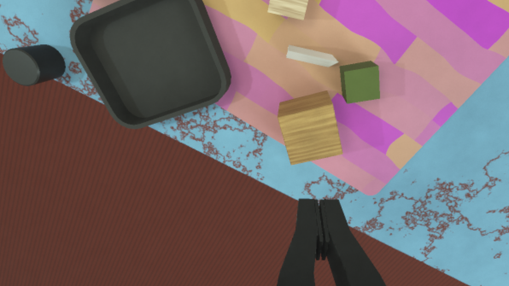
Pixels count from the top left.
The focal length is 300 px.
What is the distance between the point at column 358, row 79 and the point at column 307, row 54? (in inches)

2.2 inches.

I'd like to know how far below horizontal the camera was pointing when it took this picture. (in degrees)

65 degrees.

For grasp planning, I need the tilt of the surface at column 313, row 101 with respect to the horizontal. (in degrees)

90 degrees.

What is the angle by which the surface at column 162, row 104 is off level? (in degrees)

0 degrees.

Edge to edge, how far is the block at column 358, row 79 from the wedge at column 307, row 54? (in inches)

0.4 inches.

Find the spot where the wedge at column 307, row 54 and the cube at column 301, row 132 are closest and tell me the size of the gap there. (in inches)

0.9 inches.

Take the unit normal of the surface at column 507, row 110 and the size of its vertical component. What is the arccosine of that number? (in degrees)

0 degrees.

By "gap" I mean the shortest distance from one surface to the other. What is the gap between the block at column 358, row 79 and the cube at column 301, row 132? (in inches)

0.6 inches.

